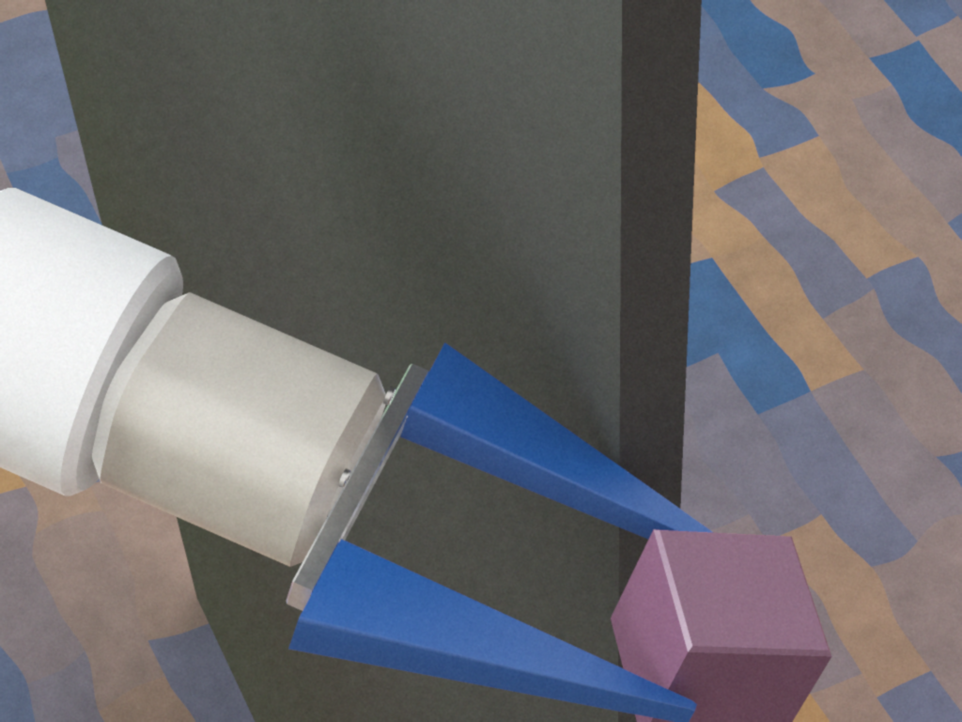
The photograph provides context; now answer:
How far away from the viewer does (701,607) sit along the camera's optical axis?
0.558 metres

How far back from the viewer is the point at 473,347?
2.339ft

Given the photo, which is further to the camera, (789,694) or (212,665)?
(212,665)

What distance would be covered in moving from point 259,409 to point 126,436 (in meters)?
0.035

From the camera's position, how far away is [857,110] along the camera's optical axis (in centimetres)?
228.0

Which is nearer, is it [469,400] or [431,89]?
[469,400]

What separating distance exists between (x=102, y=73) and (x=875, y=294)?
3.381ft

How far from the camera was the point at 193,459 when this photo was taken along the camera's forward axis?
561mm

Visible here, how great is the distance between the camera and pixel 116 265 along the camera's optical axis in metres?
0.567

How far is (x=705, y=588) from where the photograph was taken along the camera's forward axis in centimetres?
56.3

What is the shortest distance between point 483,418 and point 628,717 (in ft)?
0.510

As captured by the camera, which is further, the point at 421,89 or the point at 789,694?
the point at 421,89

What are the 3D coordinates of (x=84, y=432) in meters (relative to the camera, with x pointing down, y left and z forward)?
(0.018, 0.100, 0.560)

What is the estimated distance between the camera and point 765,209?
2.196m

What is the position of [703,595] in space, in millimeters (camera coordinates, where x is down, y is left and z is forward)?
(59, -56, 561)

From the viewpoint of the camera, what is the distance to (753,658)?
1.818 ft

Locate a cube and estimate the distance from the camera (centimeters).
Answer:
(722, 625), 55.5 centimeters

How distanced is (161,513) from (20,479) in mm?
140
